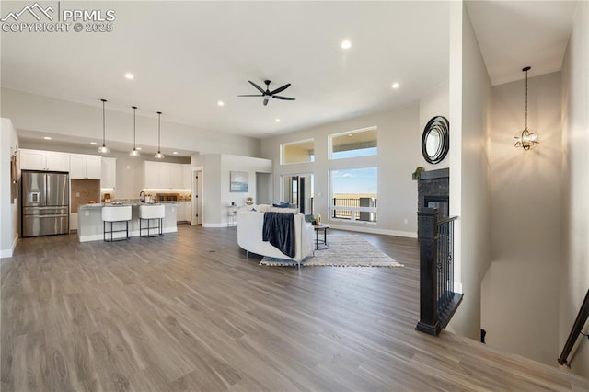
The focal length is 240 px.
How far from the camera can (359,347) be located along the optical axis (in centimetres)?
190

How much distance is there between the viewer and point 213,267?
4.01m

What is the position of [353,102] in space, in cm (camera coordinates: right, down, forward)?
(158, -248, 640)

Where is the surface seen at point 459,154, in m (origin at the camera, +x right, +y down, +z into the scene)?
(1.91, -0.48, 2.78)

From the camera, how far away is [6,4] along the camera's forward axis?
9.93ft

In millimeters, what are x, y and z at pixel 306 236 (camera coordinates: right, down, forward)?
(221, 727, 4277)

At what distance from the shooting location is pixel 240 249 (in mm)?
5223

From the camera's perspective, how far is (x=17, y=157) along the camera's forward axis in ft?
19.3

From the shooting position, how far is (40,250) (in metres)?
5.07

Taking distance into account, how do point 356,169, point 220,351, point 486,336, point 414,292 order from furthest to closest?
point 356,169 > point 486,336 > point 414,292 > point 220,351

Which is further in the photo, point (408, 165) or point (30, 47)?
point (408, 165)

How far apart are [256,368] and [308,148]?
8.78 m

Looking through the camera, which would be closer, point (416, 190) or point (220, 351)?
point (220, 351)

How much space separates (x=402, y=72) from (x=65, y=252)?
25.4 feet

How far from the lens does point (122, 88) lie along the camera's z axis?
5410 millimetres

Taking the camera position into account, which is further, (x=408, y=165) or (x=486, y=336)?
(x=408, y=165)

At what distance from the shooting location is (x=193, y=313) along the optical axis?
2453 mm

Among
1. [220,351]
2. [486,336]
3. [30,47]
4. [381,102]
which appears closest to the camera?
[220,351]

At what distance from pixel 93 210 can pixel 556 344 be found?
33.7 feet

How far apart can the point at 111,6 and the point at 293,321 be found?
14.2 ft

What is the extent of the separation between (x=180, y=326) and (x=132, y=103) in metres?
6.31

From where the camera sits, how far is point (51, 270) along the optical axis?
3795mm

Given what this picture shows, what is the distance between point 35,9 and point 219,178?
6.11m
